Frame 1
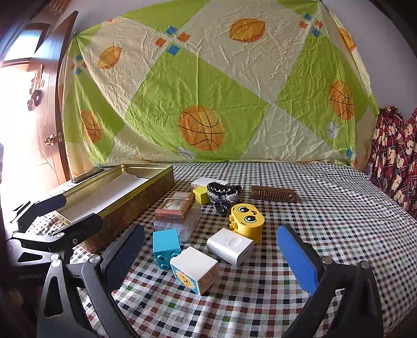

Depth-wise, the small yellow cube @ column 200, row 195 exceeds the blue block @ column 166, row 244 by 0.134 metres.
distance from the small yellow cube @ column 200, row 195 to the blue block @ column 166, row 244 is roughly 0.145 metres
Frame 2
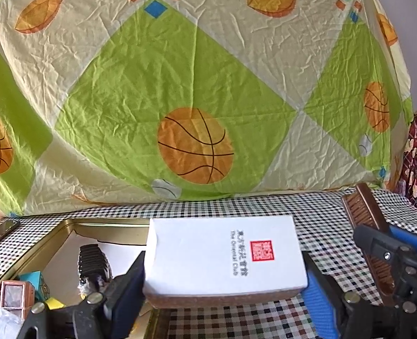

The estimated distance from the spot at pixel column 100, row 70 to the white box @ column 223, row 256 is 0.420 metres.
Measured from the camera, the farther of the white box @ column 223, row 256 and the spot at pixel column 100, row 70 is the spot at pixel column 100, row 70.
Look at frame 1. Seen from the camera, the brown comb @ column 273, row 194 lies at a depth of 0.294 metres.
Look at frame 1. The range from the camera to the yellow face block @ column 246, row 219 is 0.201 metres.
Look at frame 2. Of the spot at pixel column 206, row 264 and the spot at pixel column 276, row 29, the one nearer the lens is the spot at pixel column 206, row 264.
